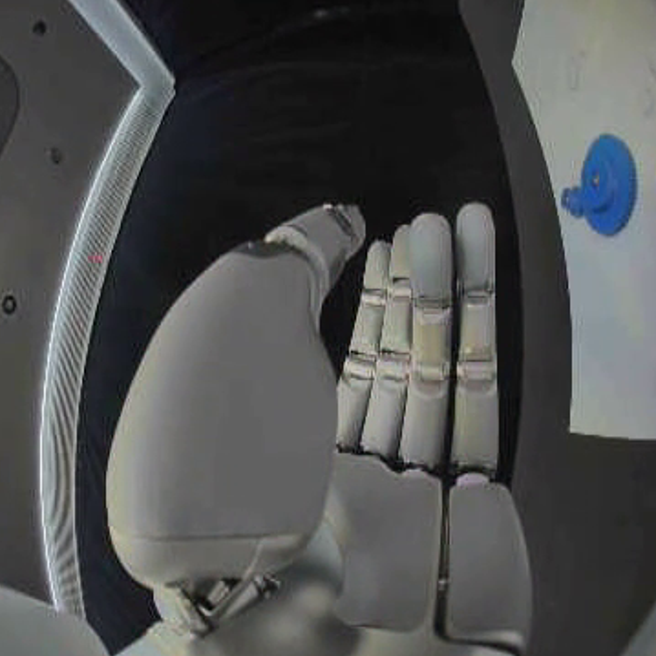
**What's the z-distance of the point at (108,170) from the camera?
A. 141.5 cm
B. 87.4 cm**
B

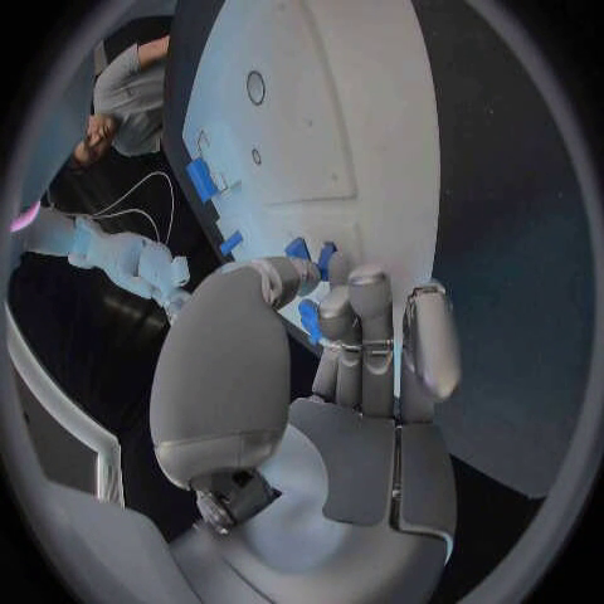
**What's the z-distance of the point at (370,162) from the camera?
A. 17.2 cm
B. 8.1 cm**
B

